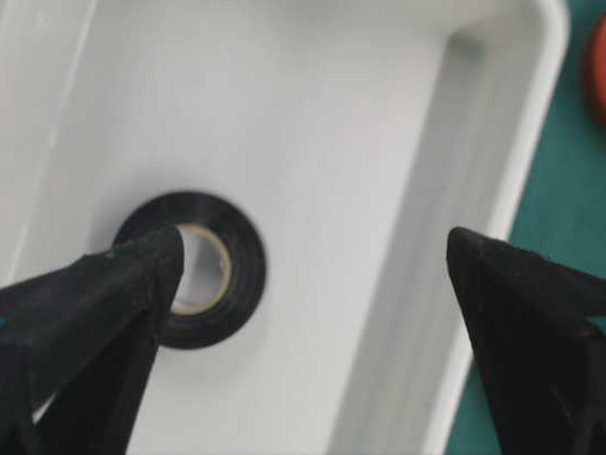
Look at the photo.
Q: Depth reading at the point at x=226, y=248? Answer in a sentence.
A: That's 11.7 inches.
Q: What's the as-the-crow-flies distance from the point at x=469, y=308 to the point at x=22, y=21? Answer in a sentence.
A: That's roughly 9.1 inches.
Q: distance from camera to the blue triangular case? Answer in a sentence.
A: I'd need a view that shows the blue triangular case, and this one doesn't.
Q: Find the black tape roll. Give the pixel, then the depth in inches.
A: x=246, y=271, 11.8 inches
